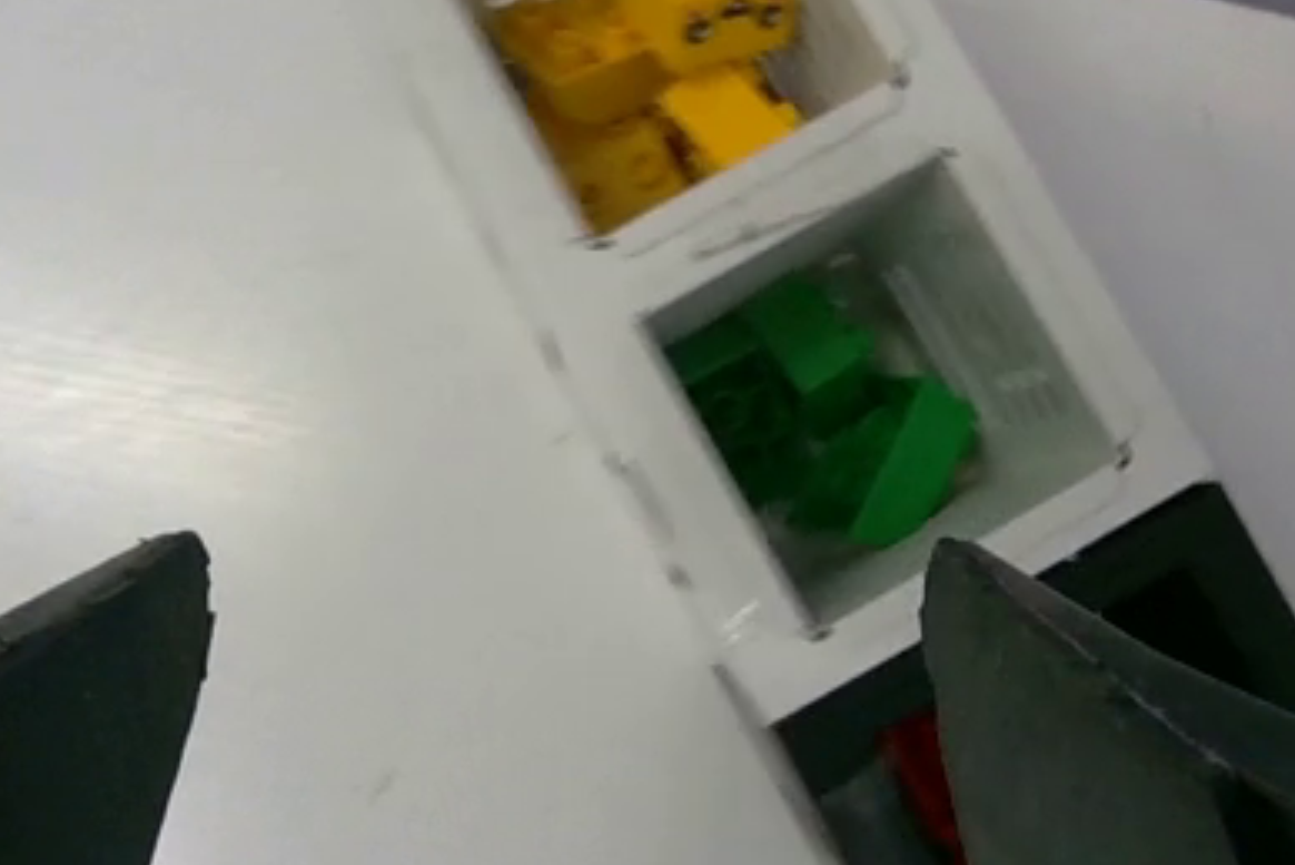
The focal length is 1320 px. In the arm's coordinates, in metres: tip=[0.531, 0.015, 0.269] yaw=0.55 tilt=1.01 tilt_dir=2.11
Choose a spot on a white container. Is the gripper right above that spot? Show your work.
White container: at (902, 178)
Going straight down, the gripper lands at: (585, 575)
Offset right in the image: about 0.068 m
Offset up in the image: about 0.083 m
Image right, in the arm's axes = (cos(yaw), sin(yaw)) = (cos(0.55), sin(0.55)) = (0.853, 0.523)
Image up, in the arm's axes = (-sin(yaw), cos(yaw)) = (-0.523, 0.853)
Move = offset right * image right + offset up * image up = 0.068 * (0.853, 0.523) + 0.083 * (-0.523, 0.853) = (0.015, 0.106) m
New position = tip + move = (0.531, 0.015) + (0.015, 0.106) = (0.546, 0.121) m
Distance to move = sqrt(0.015^2 + 0.106^2) = 0.107 m
Lined up (within 0.02 m)? 0.107 >= 0.02, so no
